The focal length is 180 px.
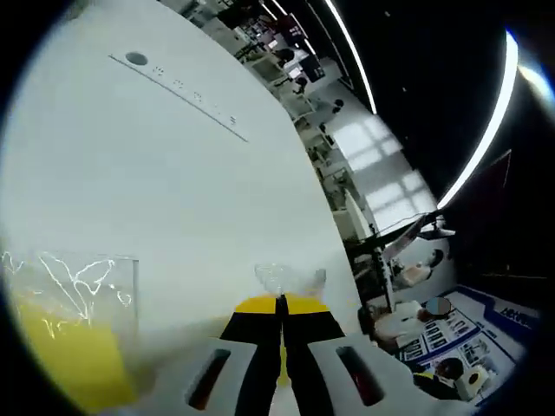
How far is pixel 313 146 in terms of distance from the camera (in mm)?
4337

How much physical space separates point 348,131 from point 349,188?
1752 mm

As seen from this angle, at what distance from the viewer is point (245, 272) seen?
186 mm

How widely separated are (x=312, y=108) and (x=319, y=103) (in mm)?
326

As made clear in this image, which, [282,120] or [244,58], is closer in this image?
[282,120]

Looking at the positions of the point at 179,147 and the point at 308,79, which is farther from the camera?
the point at 308,79

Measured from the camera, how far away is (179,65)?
22.5 cm

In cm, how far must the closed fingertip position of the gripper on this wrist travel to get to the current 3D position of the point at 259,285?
8.1

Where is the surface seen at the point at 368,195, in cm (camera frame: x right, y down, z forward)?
(212.9, -32.0, 419.5)

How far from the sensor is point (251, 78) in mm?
640

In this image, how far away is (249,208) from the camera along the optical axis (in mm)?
244

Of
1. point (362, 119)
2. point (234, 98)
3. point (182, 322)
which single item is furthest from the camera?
point (362, 119)

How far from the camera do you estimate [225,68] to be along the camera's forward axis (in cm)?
42.7

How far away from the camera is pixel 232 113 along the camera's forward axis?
330 millimetres

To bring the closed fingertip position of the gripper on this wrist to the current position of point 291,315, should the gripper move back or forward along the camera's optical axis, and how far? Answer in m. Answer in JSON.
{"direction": "back", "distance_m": 0.045}

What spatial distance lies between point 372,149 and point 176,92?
5.063 metres

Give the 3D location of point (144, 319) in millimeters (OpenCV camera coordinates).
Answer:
(-91, 73, 79)

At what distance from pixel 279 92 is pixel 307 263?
9.630 feet

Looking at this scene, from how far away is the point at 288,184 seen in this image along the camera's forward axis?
0.418m

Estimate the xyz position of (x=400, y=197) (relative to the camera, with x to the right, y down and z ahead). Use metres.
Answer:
(2.895, -0.275, 3.835)

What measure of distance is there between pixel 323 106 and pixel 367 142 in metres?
2.188

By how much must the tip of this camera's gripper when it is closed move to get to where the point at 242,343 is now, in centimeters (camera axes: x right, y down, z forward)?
(-1.3, 0.2, -6.8)

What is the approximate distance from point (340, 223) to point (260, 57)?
8.087ft

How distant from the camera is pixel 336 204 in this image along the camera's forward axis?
438.5cm

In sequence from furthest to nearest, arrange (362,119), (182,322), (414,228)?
(362,119) → (414,228) → (182,322)

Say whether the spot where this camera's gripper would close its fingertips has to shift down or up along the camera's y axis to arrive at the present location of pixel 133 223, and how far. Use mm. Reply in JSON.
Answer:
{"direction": "up", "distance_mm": 39}
